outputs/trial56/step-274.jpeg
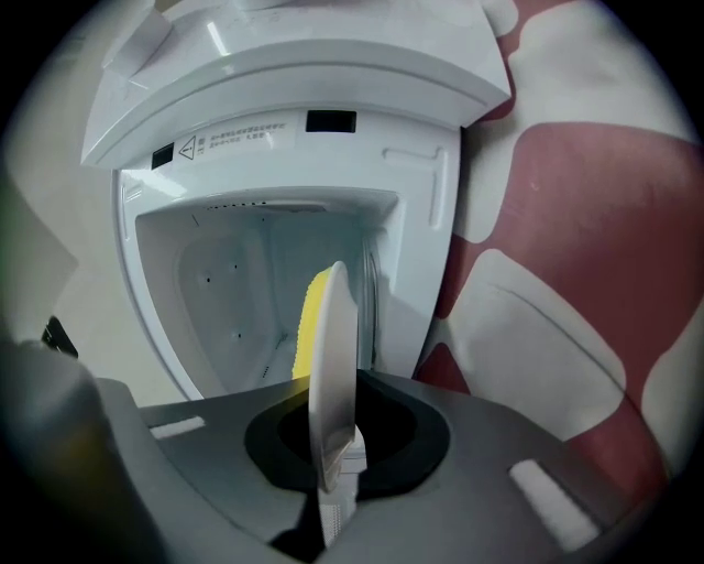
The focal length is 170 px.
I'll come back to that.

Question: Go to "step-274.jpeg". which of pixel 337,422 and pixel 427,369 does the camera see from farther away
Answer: pixel 427,369

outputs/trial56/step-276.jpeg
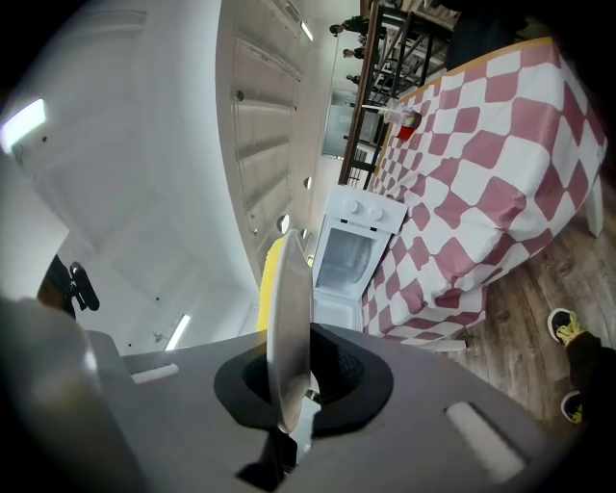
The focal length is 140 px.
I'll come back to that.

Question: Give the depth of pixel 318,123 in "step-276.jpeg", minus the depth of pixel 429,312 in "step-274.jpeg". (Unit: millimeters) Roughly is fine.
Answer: 3445 mm

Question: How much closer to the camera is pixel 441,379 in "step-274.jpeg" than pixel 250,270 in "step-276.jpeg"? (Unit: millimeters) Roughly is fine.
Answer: 2378 mm

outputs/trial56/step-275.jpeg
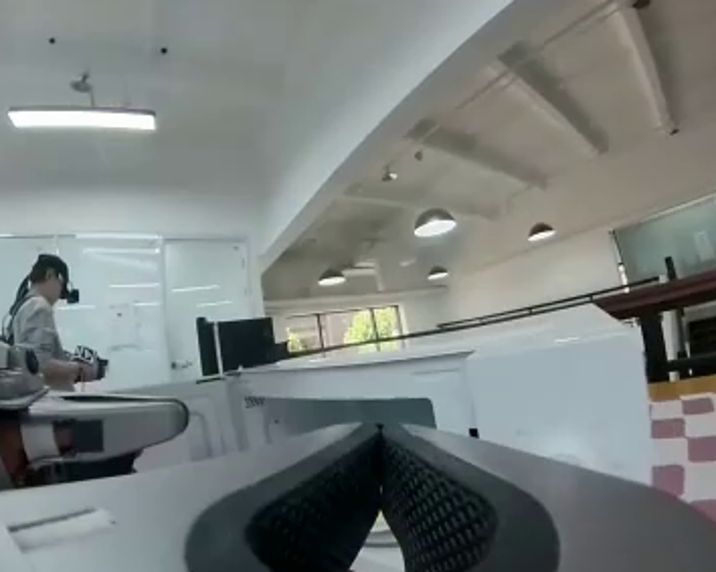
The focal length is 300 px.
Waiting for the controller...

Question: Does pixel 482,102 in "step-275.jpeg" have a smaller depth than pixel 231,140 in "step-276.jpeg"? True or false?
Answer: false

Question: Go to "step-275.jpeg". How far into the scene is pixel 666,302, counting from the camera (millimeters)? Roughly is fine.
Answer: 567 mm

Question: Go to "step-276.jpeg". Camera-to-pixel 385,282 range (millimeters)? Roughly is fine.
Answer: 446 mm

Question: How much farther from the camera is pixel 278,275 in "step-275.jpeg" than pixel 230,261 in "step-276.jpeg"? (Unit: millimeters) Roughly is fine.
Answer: 2486 mm

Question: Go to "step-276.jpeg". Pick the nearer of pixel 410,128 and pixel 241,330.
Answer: pixel 410,128

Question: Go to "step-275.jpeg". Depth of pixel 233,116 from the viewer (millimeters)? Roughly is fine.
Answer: 2886 mm

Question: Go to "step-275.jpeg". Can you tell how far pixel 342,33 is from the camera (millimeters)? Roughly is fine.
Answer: 1674 mm

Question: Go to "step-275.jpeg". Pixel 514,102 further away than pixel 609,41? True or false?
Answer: true

